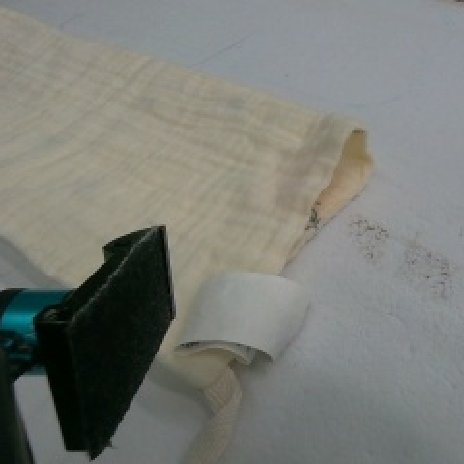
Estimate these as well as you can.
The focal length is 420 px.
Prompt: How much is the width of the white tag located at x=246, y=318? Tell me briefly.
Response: Best guess: 39 mm.

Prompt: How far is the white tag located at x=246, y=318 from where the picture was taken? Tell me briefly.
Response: Close to 138 mm.

